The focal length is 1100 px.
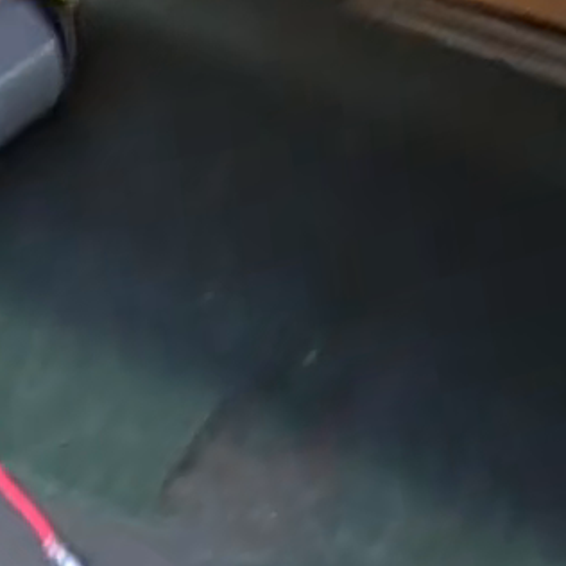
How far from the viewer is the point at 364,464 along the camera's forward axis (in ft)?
1.679

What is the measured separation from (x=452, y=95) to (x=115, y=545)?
37.8 centimetres

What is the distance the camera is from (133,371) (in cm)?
53.2

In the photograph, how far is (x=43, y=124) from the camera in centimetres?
63.9

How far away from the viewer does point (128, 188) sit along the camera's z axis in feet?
2.031

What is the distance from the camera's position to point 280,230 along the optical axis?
0.607 meters

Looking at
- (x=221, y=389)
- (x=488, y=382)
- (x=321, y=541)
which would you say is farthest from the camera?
(x=488, y=382)

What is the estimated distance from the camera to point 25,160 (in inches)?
24.24

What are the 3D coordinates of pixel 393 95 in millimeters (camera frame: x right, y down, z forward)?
(66, -113, 682)

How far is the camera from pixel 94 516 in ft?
1.528

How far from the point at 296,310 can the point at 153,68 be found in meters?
0.211

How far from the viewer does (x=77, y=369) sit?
526 millimetres

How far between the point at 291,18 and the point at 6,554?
0.426 metres

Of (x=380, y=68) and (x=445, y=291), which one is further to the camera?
(x=380, y=68)

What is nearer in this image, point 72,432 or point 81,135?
point 72,432

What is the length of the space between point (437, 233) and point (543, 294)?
0.239ft

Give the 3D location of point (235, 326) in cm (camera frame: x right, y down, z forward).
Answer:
(-2.4, 2.2, 55.9)

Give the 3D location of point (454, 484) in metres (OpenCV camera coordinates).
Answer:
(0.079, 0.094, 0.513)

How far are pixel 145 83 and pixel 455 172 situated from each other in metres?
0.200

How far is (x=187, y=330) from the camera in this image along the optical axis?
554 mm

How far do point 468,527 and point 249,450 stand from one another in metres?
0.104

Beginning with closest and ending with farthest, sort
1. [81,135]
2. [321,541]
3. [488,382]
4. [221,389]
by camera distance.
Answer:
[321,541] → [221,389] → [488,382] → [81,135]

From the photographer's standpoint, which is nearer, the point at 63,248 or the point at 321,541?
the point at 321,541
